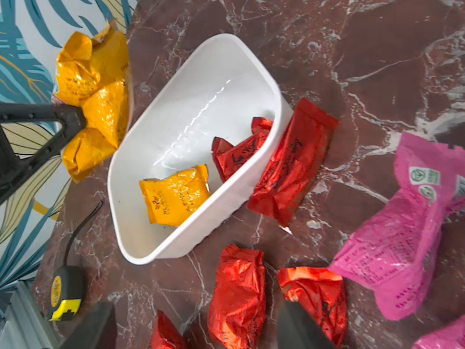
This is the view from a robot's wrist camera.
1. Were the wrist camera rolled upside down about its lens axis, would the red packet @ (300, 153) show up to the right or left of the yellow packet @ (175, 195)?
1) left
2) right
1) left
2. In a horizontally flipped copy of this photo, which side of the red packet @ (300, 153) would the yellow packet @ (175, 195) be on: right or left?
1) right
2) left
1) right
